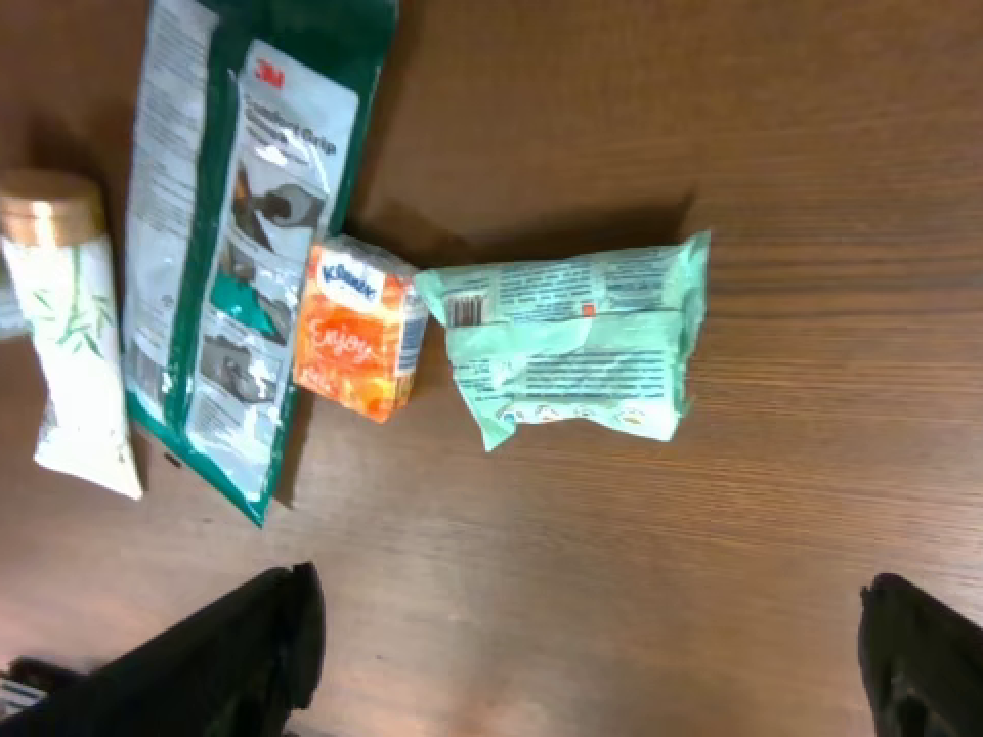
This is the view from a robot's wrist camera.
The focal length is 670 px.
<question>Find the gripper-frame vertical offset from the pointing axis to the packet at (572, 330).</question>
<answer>Down by 2.0 cm.</answer>
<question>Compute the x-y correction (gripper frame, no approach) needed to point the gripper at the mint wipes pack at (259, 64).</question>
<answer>Left by 14.3 cm, up by 7.2 cm.</answer>
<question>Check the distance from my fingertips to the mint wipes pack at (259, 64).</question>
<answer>29.8 cm.</answer>
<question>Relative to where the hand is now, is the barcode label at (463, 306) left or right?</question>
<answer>Left.</answer>
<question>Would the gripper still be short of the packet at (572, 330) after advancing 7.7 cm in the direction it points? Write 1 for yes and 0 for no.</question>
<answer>1</answer>
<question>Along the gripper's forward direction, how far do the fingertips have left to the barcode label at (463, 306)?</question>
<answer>18.1 cm.</answer>
